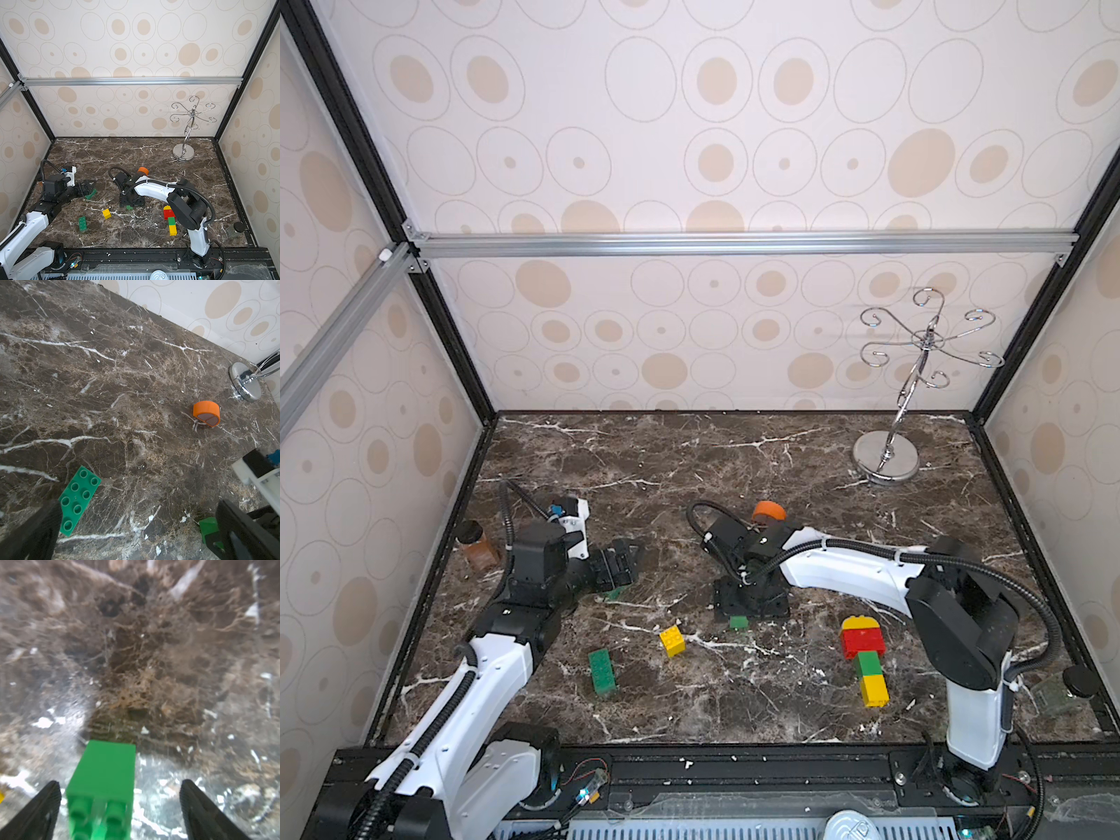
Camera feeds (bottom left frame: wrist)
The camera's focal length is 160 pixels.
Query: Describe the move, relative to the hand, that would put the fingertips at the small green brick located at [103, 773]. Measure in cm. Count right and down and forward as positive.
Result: (-1.0, -1.8, -0.5)
